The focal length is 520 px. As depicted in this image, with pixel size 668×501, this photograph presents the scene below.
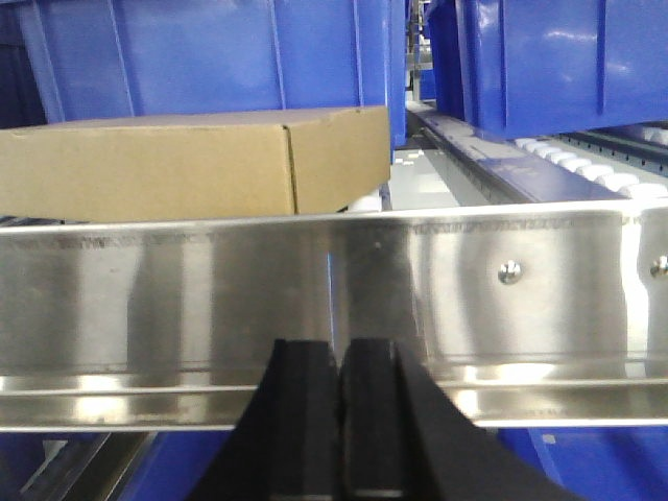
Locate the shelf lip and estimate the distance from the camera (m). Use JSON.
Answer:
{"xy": [334, 283], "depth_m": 0.213}

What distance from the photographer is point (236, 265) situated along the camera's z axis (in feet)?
0.703

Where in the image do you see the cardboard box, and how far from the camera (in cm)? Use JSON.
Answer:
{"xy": [199, 161], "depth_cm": 25.6}

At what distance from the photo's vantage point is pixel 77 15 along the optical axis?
429 millimetres

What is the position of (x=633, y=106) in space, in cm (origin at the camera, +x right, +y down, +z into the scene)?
(32.1, -13.8, 56.6)

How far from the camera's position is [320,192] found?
281mm

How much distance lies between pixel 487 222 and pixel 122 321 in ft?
0.524

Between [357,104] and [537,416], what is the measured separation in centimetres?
28.5

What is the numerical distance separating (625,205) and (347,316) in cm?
11.5

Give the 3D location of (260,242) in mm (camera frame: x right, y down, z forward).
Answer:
(-31, 4, 212)

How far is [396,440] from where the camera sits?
80mm

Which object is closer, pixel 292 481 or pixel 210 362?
pixel 292 481

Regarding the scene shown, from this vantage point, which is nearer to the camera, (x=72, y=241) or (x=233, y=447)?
(x=233, y=447)

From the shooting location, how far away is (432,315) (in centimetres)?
21.3

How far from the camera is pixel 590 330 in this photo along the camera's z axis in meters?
0.210

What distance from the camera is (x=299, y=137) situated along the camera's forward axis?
25.1 centimetres

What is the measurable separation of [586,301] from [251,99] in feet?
1.035

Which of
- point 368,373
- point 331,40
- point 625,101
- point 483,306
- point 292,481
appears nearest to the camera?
point 292,481

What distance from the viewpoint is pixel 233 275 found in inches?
8.51
